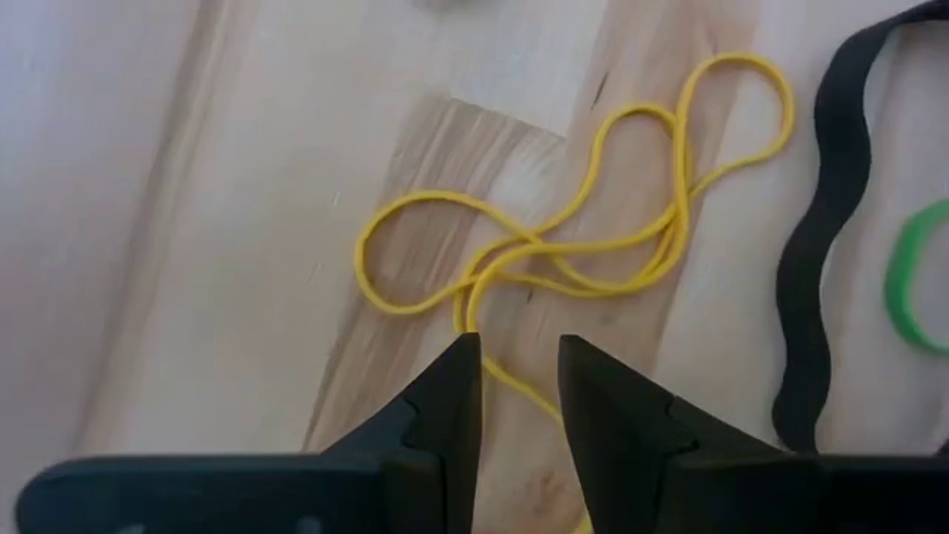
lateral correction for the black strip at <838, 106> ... right
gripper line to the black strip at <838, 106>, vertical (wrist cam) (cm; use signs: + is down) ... -5.3
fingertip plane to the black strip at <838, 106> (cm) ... 4.7
